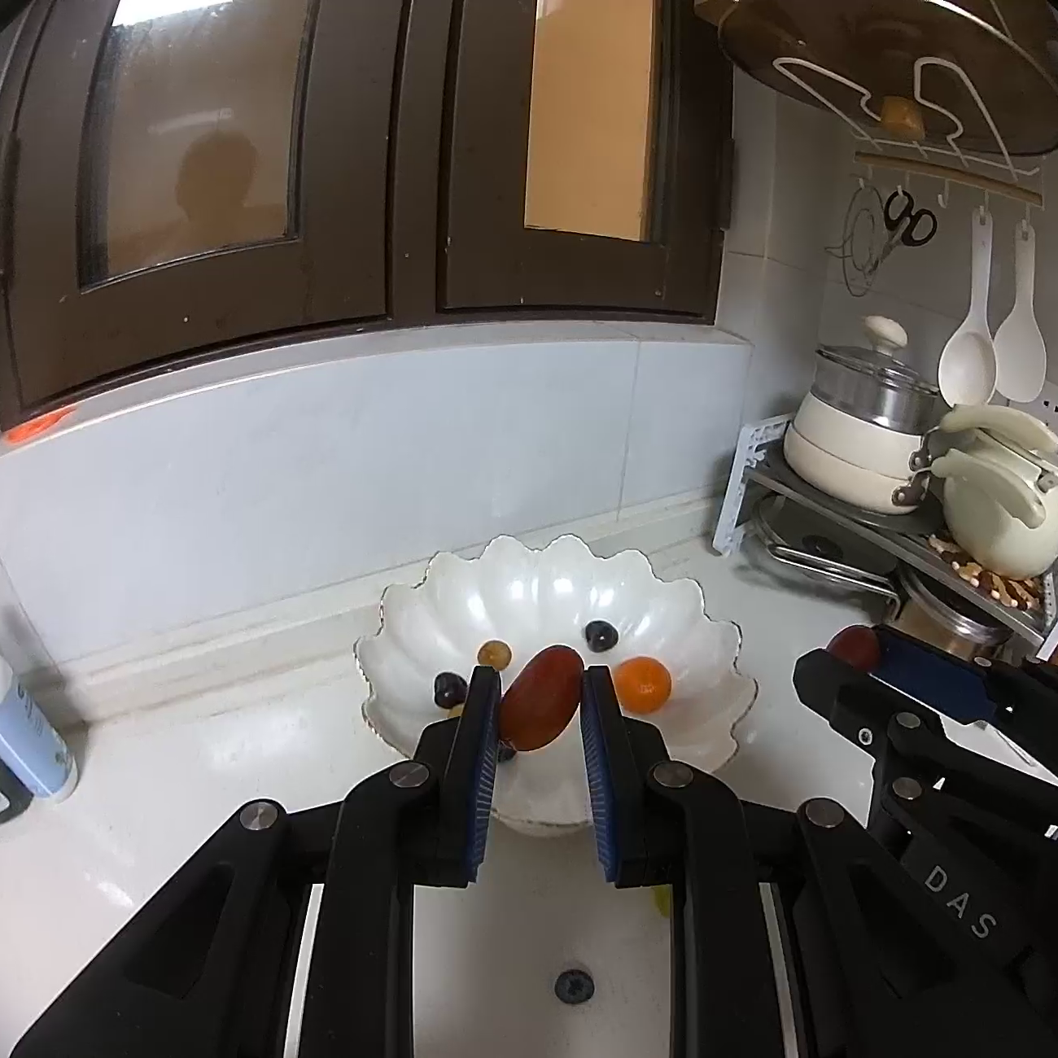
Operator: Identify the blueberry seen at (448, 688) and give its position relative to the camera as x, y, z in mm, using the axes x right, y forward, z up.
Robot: (-69, 361, -102)
